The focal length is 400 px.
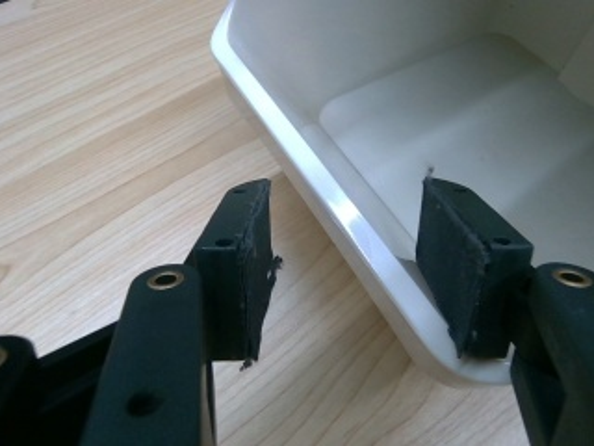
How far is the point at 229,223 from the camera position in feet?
0.286

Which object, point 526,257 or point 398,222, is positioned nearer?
point 526,257

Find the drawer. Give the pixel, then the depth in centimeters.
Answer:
[520, 119], 18.2 centimeters

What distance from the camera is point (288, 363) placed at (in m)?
0.139

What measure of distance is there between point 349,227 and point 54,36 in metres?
0.238

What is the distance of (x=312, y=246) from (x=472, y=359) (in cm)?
8.6

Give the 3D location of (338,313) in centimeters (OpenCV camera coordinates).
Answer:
(1.5, 3.3, 14.7)

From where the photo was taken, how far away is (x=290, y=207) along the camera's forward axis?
17.1 centimetres

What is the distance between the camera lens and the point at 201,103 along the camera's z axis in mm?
206

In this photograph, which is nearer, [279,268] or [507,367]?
[507,367]

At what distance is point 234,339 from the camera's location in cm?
8.4

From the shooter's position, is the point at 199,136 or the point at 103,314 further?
the point at 199,136

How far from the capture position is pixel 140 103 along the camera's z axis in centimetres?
20.9

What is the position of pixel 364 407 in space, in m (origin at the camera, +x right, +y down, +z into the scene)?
(0.022, 0.060, 0.130)

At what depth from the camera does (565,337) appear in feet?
0.195

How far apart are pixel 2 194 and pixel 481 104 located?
222 mm

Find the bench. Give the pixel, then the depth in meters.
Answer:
(38, 140), 0.200 meters

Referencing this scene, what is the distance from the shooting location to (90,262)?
0.164 meters

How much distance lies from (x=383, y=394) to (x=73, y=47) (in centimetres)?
24.3
